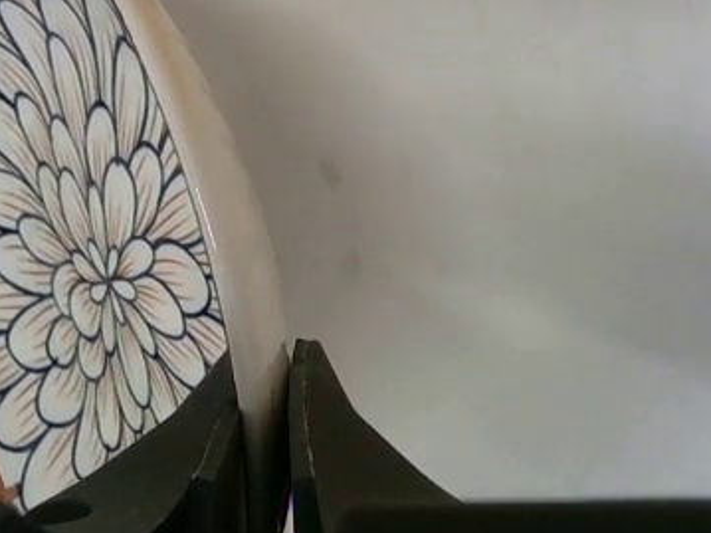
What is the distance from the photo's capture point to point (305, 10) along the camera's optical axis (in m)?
0.22

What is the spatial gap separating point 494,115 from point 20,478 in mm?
181

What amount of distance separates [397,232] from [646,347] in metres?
0.07

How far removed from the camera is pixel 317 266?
0.23 meters

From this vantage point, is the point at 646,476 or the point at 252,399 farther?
the point at 646,476

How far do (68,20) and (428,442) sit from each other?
14.5 centimetres

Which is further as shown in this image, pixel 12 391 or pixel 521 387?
pixel 12 391

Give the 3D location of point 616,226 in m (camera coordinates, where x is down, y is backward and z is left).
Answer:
(-0.009, -0.181, -0.059)

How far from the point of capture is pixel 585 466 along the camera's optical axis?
0.642ft

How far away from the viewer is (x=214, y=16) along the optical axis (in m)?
0.24

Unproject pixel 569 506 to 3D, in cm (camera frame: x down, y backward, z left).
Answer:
(1.0, -3.4, -0.9)

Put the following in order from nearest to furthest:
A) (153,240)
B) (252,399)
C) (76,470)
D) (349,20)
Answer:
(252,399) → (153,240) → (349,20) → (76,470)

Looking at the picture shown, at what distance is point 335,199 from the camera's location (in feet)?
0.73

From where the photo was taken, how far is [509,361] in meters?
0.20

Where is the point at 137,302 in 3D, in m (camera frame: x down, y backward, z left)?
(0.009, -0.198, 0.056)

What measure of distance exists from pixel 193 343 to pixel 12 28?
0.10 m

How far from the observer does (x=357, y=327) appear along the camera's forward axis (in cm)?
22.7

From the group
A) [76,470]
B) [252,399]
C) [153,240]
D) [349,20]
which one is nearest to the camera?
[252,399]

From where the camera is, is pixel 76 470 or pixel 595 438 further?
pixel 76 470

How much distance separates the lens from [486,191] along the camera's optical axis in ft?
0.65

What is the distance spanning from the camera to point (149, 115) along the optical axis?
0.555 ft

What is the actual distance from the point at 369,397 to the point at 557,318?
0.06 metres

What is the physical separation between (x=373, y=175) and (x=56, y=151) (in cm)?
8.7
